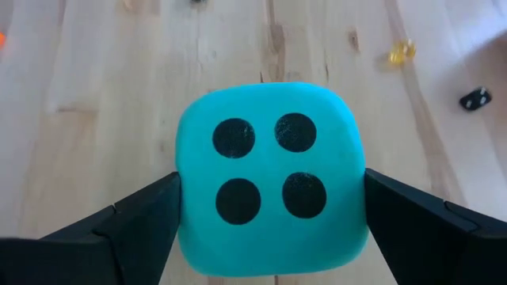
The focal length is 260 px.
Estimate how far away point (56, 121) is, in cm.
20.2
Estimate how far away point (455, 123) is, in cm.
20.2
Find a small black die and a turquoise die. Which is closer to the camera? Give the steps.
Small black die: pixel (478, 98), depth: about 19.6 cm
Turquoise die: pixel (270, 157), depth: about 10.2 cm
Compare the depths: 10.2 < 19.6
Closer: turquoise die
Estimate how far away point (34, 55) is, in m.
0.22
